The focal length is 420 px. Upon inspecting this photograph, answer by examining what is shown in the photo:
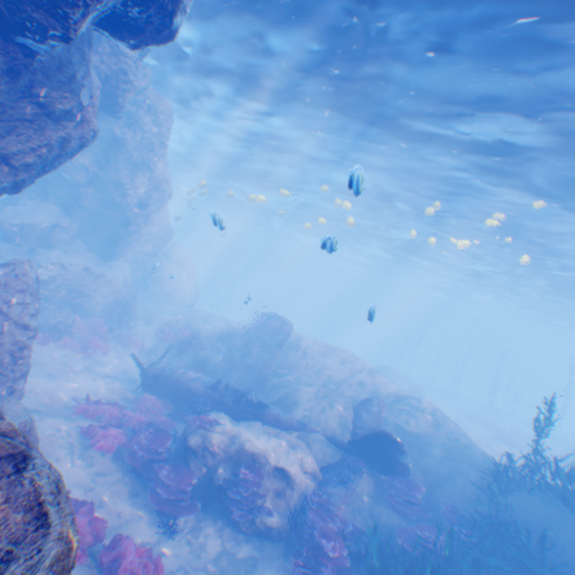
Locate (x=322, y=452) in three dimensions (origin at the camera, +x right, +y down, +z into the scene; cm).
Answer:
(114, 532, 1381)

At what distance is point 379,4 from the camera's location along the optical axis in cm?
1019

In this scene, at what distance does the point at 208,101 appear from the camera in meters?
20.0

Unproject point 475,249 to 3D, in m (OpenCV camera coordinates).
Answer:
(13.87, -2.85, 30.45)

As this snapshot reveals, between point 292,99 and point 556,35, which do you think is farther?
point 292,99

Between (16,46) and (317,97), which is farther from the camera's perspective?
(317,97)

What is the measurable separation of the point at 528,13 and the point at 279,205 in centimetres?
2997

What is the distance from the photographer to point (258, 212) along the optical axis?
4531cm

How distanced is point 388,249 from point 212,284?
98.7 ft

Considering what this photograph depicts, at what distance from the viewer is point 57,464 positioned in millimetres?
10982

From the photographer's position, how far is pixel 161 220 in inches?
1079

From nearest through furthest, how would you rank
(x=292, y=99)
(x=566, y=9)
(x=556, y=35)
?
(x=566, y=9), (x=556, y=35), (x=292, y=99)

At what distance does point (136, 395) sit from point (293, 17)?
48.4 feet

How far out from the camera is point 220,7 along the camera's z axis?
12.4 metres

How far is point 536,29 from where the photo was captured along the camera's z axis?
9.36m

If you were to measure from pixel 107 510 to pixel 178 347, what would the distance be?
12.9 metres

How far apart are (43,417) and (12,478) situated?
401 inches

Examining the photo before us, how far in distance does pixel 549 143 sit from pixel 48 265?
68.1ft

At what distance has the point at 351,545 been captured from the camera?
11.7 metres

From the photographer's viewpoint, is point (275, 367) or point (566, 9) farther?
point (275, 367)

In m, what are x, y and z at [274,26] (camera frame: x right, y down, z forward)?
(-0.41, -8.12, 12.47)

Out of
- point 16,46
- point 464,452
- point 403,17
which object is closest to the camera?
point 16,46

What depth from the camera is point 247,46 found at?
552 inches
